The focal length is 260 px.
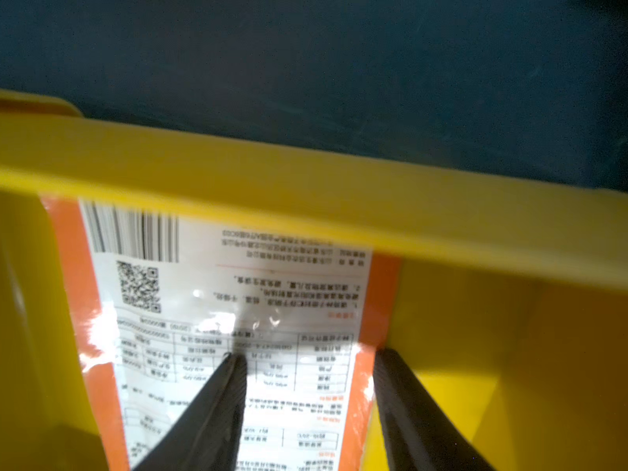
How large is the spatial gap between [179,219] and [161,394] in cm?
7.0

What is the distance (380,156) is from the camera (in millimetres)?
81

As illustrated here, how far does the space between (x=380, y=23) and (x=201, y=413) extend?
0.106 m

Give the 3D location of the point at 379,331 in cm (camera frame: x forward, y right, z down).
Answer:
(9.6, 2.3, 3.2)

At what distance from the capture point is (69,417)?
0.414 feet

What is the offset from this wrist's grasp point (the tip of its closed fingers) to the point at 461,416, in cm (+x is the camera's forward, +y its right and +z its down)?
(1.1, 5.6, 1.7)

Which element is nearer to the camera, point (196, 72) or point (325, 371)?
point (196, 72)

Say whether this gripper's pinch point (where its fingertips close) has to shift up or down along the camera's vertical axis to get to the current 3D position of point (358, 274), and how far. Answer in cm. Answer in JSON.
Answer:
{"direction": "up", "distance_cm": 3.6}

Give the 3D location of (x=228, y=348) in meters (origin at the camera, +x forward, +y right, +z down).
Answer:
(0.097, -0.032, 0.039)

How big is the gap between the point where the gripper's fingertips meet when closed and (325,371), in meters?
0.006

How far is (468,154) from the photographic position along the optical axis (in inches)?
3.08

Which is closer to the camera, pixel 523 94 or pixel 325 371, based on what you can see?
pixel 523 94

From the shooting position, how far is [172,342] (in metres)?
0.097

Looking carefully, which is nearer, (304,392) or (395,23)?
(395,23)

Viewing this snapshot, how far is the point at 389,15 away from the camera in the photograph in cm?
7.0

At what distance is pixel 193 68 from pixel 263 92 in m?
0.024

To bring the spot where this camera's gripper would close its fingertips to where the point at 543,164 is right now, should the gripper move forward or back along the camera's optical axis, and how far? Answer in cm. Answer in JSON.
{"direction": "back", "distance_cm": 2.0}

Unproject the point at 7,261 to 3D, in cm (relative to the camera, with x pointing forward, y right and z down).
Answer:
(9.9, -12.1, 1.0)

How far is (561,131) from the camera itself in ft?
0.241

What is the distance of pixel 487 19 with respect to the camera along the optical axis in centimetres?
6.8

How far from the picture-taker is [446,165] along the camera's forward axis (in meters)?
0.080

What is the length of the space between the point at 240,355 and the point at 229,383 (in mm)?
14

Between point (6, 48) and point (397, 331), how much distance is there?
0.546 ft

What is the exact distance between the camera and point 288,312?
93 millimetres

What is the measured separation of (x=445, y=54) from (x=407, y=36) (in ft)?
0.037
